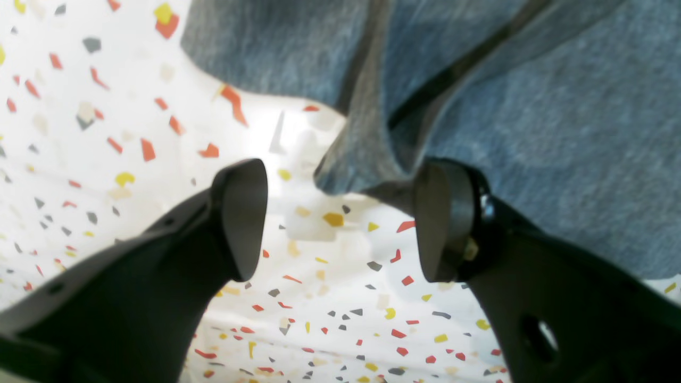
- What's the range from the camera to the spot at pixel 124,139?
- 15.2 centimetres
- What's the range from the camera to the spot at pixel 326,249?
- 18.8 centimetres
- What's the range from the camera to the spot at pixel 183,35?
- 11.2 centimetres
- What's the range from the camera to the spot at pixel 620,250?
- 13.0 centimetres
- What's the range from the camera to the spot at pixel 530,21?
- 9.4 centimetres
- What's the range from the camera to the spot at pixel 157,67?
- 13.2 centimetres
